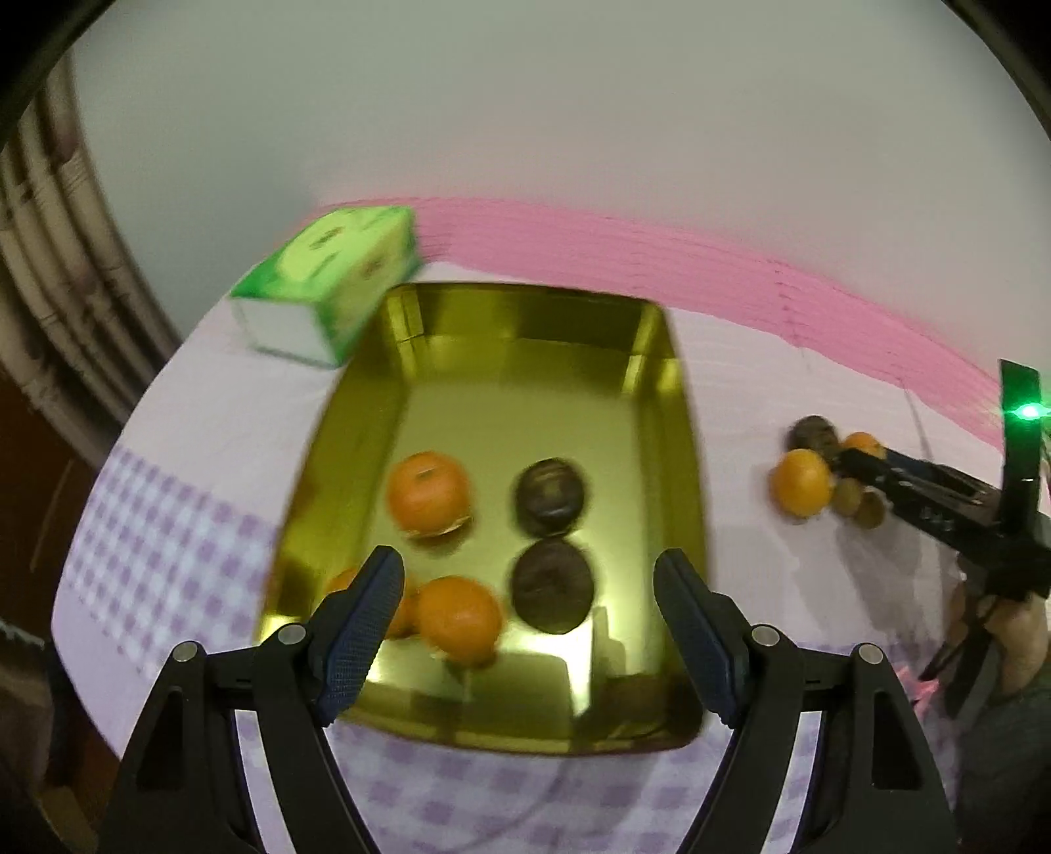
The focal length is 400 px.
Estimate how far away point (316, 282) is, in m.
0.219
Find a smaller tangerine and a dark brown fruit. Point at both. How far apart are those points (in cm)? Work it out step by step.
Smaller tangerine: pixel (801, 481), depth: about 18.9 cm
Dark brown fruit: pixel (552, 585), depth: about 16.0 cm
Difference in the image plane: about 14.8 cm
Depth difference = 18.9 - 16.0 = 2.9 cm
Distance = sqrt(difference in the image plane^2 + depth difference^2) = sqrt(14.8^2 + 2.9^2) = 15.1 cm
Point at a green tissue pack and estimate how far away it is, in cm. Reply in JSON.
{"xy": [304, 303], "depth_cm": 21.5}
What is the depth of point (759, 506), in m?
0.211
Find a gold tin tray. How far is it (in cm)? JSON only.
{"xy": [501, 378], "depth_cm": 25.3}
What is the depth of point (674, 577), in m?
0.098
